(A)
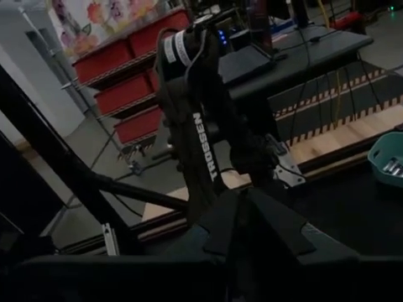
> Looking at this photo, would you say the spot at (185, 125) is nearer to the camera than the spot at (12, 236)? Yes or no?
yes
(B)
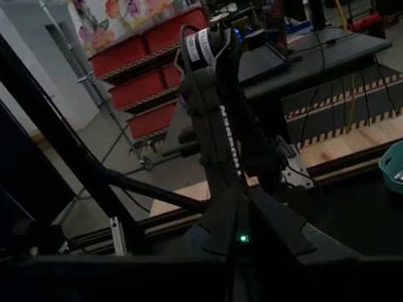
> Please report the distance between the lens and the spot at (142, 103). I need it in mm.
2635 mm
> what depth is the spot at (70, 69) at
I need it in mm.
5261 mm
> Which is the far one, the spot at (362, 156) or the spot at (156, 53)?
the spot at (156, 53)
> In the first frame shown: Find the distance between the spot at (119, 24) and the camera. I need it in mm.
2180 mm
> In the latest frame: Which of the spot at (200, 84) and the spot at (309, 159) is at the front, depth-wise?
the spot at (200, 84)
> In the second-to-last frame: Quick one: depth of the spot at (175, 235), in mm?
652 mm
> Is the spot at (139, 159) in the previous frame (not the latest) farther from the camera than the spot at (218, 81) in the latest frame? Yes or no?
yes
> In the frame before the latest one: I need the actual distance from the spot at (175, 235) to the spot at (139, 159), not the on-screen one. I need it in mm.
2567 mm
